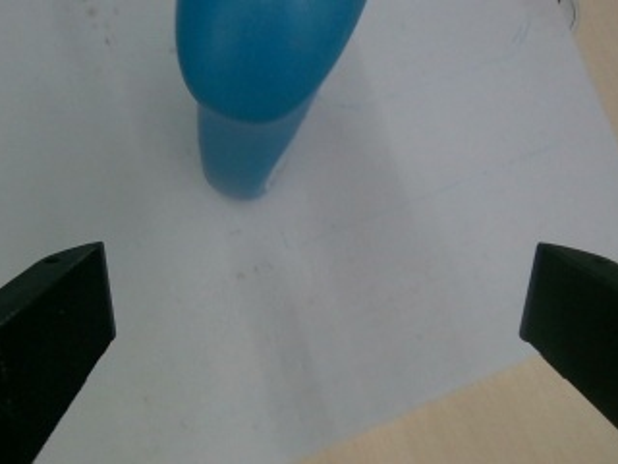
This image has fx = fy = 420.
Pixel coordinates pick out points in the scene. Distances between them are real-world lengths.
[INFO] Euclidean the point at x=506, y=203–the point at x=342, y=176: 11.6 cm
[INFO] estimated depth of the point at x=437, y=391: 27.3 cm
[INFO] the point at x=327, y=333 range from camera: 26.4 cm
